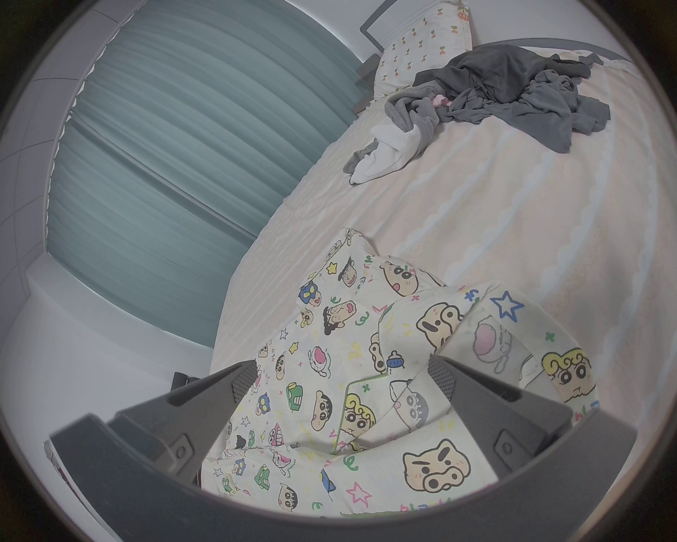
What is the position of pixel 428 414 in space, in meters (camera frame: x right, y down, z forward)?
(0.079, 0.125, 0.124)

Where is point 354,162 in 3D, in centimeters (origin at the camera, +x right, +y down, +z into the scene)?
(4.3, -27.6, 42.3)

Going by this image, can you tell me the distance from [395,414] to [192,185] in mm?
1702

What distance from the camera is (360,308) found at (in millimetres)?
243

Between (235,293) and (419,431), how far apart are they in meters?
1.048

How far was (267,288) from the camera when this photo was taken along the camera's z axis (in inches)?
22.39

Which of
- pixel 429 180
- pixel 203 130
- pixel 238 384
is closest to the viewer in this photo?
pixel 238 384

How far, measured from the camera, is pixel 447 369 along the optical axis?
70mm

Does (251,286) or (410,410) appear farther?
(251,286)

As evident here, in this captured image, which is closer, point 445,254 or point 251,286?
point 445,254

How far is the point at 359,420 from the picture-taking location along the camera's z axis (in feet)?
0.506

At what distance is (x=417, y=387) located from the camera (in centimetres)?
14.5

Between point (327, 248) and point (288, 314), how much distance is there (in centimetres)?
16.3

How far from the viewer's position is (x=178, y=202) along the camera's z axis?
1108 millimetres

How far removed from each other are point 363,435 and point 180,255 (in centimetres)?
190.3

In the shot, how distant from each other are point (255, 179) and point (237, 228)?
431 millimetres

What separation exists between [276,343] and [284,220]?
62.0cm

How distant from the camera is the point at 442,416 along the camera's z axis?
11.2 cm

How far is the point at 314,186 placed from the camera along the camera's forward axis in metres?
0.744

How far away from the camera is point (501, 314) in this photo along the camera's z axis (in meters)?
0.118

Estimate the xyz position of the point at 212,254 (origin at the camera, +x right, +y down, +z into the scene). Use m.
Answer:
(-1.125, -0.146, 1.440)

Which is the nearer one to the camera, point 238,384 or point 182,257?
point 238,384

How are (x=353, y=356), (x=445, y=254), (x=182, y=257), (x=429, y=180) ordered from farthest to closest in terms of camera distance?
(x=182, y=257) > (x=429, y=180) > (x=353, y=356) > (x=445, y=254)
